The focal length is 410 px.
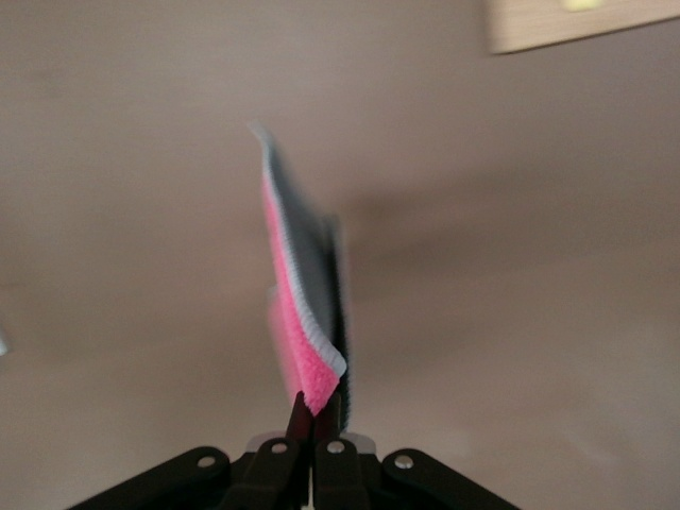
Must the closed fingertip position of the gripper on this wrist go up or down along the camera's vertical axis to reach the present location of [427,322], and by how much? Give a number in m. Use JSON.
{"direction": "down", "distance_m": 0.028}

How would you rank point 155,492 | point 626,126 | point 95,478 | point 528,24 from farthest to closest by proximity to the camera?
1. point 95,478
2. point 626,126
3. point 528,24
4. point 155,492

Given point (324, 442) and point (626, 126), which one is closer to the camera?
point (324, 442)

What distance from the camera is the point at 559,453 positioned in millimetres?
684

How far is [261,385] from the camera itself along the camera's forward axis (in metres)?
0.606

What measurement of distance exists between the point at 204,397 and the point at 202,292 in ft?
0.555

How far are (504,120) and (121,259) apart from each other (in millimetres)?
519

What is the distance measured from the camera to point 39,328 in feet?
1.823

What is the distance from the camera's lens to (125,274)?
1.773 ft

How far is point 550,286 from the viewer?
585mm

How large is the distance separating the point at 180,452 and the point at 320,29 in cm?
62.9

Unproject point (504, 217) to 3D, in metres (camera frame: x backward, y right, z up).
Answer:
(-0.549, 0.215, 0.057)

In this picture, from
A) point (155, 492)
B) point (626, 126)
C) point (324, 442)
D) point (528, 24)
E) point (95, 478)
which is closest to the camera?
point (155, 492)

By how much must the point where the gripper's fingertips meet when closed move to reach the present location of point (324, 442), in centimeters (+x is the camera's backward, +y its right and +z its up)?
(4.4, 0.5, 0.9)

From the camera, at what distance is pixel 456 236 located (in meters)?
0.553

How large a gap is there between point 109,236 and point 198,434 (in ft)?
1.062

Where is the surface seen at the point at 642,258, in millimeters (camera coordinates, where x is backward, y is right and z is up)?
(-580, 425, 1)

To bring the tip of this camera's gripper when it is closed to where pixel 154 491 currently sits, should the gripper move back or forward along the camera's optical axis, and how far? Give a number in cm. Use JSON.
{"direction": "back", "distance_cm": 6.8}

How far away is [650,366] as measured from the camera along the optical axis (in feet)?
2.096

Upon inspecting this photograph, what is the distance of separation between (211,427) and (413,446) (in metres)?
0.319

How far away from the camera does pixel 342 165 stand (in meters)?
0.514

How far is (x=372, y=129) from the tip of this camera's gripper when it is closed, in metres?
0.408

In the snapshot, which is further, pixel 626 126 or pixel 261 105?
pixel 626 126

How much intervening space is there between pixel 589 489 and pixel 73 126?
37.86 inches

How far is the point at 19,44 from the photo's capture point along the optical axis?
450 mm

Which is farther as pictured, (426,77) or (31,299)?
(31,299)

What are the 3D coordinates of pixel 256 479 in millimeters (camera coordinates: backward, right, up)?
(-100, -21, -54)
